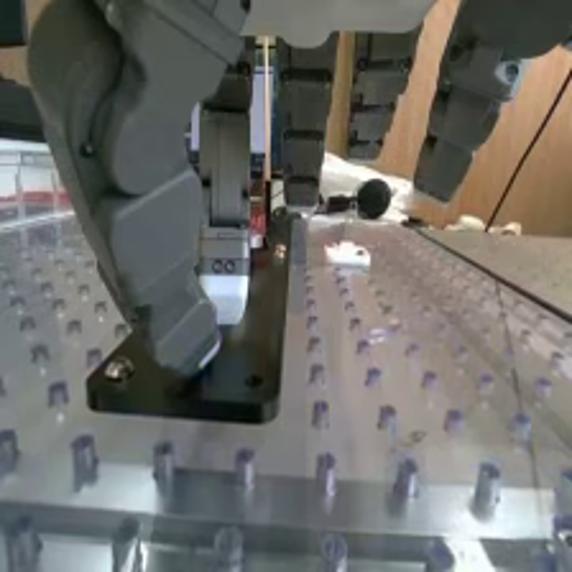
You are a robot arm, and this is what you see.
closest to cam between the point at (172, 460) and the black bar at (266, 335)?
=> The point at (172, 460).
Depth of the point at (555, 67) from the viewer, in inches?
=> 102.3 inches.
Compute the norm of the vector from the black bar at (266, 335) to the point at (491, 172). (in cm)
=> 307.6 centimetres.
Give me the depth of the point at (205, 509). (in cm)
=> 9.1 centimetres.
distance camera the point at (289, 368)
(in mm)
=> 155 millimetres.
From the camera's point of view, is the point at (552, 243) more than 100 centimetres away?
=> No.
